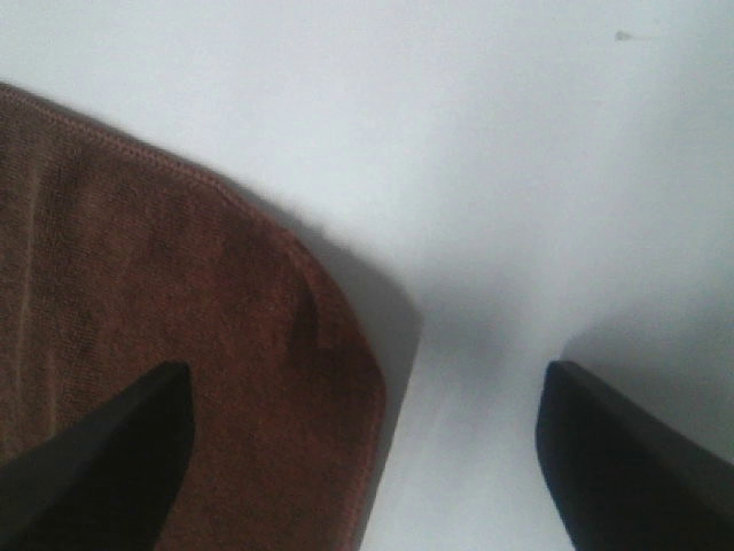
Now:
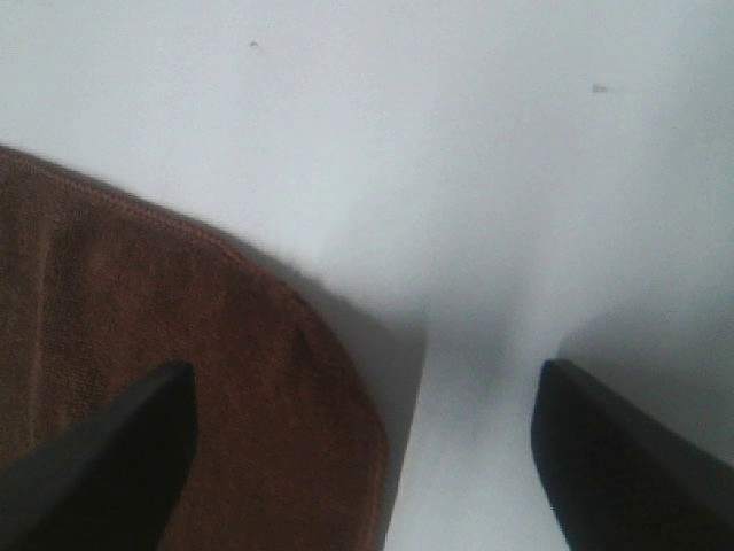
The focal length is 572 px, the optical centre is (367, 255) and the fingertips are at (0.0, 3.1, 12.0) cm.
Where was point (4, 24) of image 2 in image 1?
out of view
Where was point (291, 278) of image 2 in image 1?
[293, 224]
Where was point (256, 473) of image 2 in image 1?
[249, 423]
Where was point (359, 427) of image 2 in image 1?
[356, 375]
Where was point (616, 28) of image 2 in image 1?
out of view
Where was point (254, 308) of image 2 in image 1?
[253, 254]
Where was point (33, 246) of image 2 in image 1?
[23, 184]
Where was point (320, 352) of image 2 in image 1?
[320, 300]
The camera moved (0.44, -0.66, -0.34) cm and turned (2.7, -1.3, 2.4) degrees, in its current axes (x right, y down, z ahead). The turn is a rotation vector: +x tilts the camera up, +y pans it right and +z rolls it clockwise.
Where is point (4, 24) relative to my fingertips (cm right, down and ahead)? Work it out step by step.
In image 1: out of view, so can't triangulate
Depth ≈ 19.9 cm
Right of the camera ≈ -12.5 cm
Down from the camera ≈ -7.9 cm
From the fingertips = (right, down, depth) - fingertips = (-12.5, -7.9, 19.9) - (0.0, 3.1, 12.0) = (-12.5, -11.0, 7.9) cm
Would the fingertips close on that exact spot? no
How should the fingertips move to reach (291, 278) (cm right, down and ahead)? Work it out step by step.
In image 1: (293, 224)
Lens distortion: small
Corrected for the turn = (293, 224) rotated by (-2.7, 1.3, -2.4) degrees = (306, 254)
Shift in y = 254 - 278 = -24 px
Pixels from centre = 254 - 255 = -1 px
Depth = (focal length * move down - pixels from centre * move ahead) / shift = (572 * (-0.66) - (-1) * (-0.34)) / (-24) = (-377.52 - 0.34) / (-24) = -377.86 / (-24) = 15.7 cm
Right of the camera = (x - centre x) * depth / focal length = (291 - 367) * 15.7 / 572 = -2.1 cm
Down from the camera = (y - centre y) * depth / focal length = (278 - 255) * 15.7 / 572 = 0.6 cm
From the fingertips = (right, down, depth) - fingertips = (-2.1, 0.6, 15.7) - (0.0, 3.1, 12.0) = (-2.1, -2.5, 3.7) cm
Would the fingertips close on that exact spot? no
